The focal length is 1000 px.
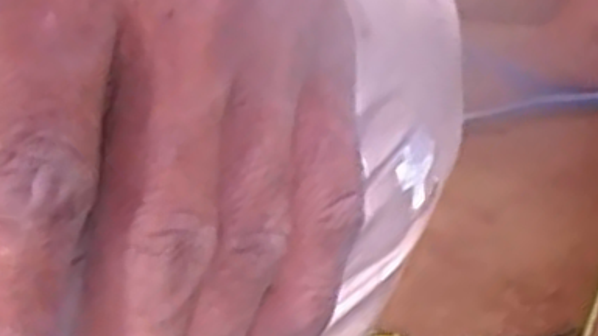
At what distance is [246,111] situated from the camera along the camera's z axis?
0.632ft

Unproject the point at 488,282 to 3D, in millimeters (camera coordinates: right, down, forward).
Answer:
(156, 95, 820)

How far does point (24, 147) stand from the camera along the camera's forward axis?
0.520 feet

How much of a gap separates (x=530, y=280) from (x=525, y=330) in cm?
6.3

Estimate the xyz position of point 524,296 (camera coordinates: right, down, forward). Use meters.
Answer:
(0.181, 0.104, 0.798)

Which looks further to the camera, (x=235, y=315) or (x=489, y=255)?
(x=489, y=255)

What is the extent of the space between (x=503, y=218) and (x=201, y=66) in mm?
740

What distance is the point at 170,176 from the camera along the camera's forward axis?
6.93 inches

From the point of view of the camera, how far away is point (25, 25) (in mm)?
167

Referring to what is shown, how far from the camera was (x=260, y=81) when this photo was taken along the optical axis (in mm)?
193

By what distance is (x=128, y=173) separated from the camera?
176 mm

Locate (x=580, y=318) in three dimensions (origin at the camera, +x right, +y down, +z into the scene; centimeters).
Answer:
(21.8, 11.6, 76.3)

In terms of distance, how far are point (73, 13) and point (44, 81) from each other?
0.045 feet

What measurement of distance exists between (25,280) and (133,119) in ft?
0.114

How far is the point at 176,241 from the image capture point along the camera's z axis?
17.6cm

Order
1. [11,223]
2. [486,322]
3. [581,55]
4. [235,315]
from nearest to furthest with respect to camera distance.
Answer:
[11,223]
[235,315]
[486,322]
[581,55]

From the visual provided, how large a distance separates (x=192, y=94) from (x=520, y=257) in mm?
707

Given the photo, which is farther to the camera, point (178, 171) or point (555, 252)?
point (555, 252)

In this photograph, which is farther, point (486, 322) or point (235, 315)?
point (486, 322)

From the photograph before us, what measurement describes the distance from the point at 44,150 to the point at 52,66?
1.4 cm

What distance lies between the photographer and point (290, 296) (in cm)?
21.8

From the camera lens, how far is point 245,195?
7.60 inches

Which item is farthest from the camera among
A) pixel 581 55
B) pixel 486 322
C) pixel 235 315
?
pixel 581 55
